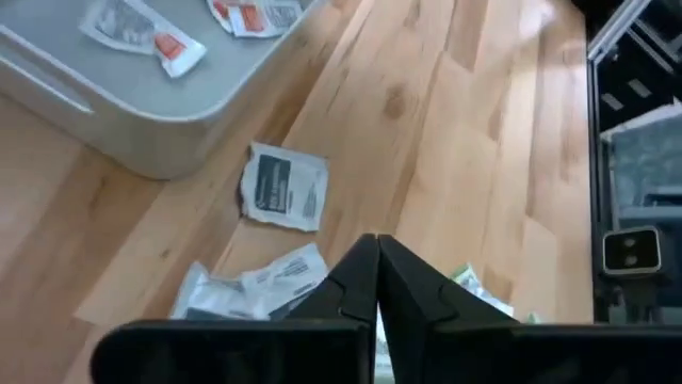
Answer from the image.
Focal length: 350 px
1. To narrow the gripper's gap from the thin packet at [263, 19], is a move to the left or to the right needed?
Left.
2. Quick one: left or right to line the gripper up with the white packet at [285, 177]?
Left.
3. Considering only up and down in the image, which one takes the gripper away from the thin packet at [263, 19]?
Down.
